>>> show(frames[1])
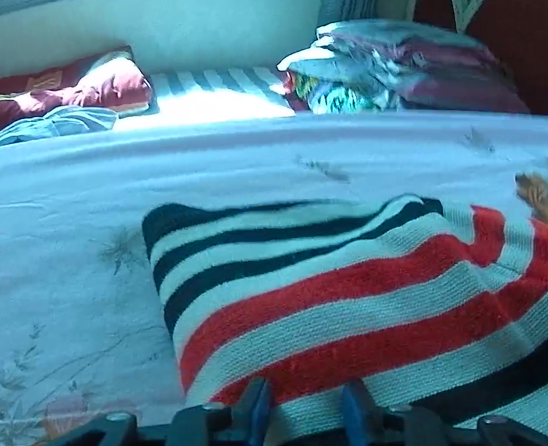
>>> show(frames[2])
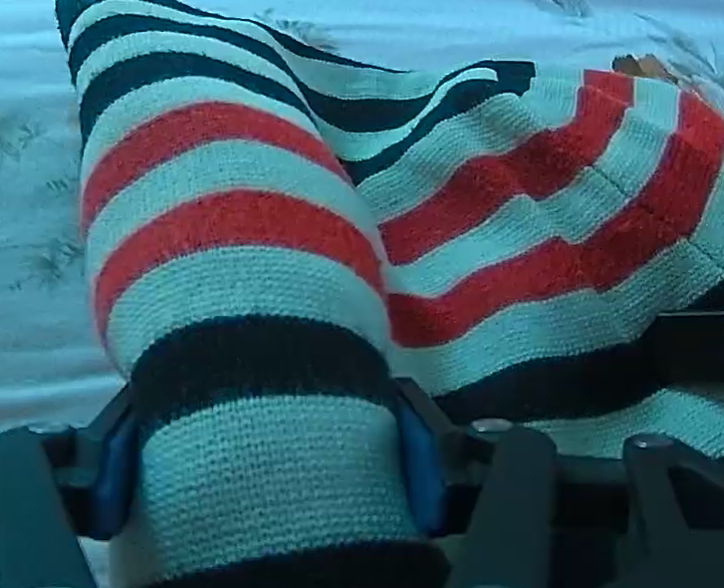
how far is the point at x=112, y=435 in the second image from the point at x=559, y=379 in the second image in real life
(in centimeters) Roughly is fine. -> 12 centimeters
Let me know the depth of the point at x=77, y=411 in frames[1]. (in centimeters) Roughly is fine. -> 19 centimeters
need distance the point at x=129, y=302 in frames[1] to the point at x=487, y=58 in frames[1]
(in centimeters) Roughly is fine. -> 120 centimeters
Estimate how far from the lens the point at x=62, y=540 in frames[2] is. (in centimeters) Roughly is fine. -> 7 centimeters
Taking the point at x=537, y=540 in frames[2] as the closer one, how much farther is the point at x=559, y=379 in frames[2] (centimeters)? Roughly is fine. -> 11 centimeters
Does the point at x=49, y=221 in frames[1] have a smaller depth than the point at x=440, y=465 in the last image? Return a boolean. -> false
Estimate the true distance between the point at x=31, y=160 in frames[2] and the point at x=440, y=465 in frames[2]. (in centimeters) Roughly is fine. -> 28 centimeters
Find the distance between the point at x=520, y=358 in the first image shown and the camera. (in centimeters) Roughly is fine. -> 16 centimeters
